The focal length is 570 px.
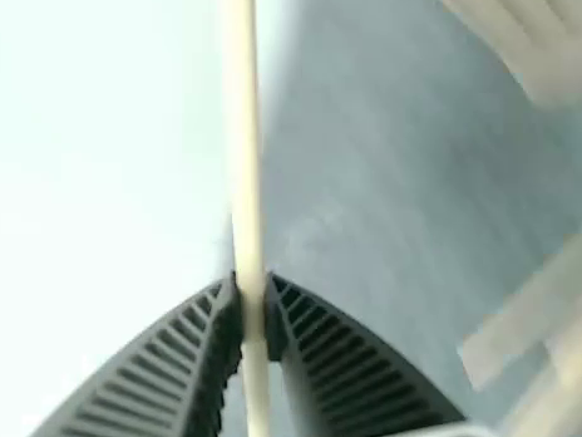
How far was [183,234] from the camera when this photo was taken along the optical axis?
50.8 cm

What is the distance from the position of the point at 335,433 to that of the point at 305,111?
422mm

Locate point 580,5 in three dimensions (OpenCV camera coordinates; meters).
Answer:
(0.146, -0.107, 0.281)

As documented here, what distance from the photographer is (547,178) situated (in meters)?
0.333

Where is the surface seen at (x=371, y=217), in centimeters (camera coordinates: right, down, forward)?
(6.0, -0.1, 41.9)

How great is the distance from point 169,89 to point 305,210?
15.9cm

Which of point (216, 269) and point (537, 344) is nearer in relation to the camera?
point (537, 344)

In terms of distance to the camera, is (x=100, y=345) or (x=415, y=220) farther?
(x=100, y=345)

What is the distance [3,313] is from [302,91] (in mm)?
322

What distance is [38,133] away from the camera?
1.574ft

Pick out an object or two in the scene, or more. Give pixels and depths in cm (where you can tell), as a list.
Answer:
- grey mat (403, 168): 40.6 cm
- single wooden chopstick (237, 80): 10.6 cm
- plain white backdrop (52, 93)

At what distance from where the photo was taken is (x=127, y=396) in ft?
0.292

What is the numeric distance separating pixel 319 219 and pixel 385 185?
6.7 cm

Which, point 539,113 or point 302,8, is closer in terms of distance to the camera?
point 539,113

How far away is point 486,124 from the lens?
0.366m

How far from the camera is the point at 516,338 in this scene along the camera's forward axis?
331 mm

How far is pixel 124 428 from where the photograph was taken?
83 mm

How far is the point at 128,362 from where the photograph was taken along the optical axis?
9.5cm
